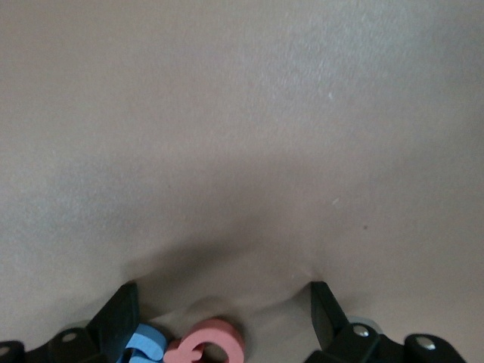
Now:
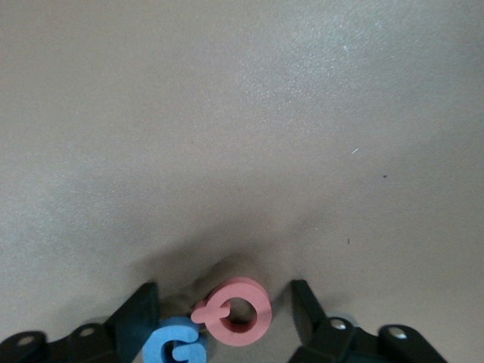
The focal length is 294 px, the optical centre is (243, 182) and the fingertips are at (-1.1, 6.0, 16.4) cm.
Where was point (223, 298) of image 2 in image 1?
[195, 342]
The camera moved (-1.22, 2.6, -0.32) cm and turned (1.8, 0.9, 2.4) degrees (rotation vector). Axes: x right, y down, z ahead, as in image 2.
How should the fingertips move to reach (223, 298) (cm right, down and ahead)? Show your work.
In image 1: (195, 342)
Lens distortion: small
Without the rotation = (195, 342) rotated by (-1.8, -0.9, -2.4) degrees = (196, 357)
Parallax in y = 357 − 298 = 59 px
Pixels from centre = 357 − 182 = 175 px
Depth = (focal length × move down − pixels from centre × move ahead) / parallax = (294 × 2.6 − 175 × (-0.32)) / 59 = (764.4 − (-56)) / 59 = 820.4 / 59 = 13.9 cm
Right of the camera = (x − centre x) × depth / focal length = (223 − 243) × 13.9 / 294 = -0.9 cm
Down from the camera = (y − centre y) × depth / focal length = (298 − 182) × 13.9 / 294 = 5.5 cm
Offset = (right, down, depth) − fingertips = (-0.9, 5.5, 13.9) − (-1.1, 6.0, 16.4) = (0.2, -0.5, -2.5) cm
Would closing now pinch that exact spot? yes
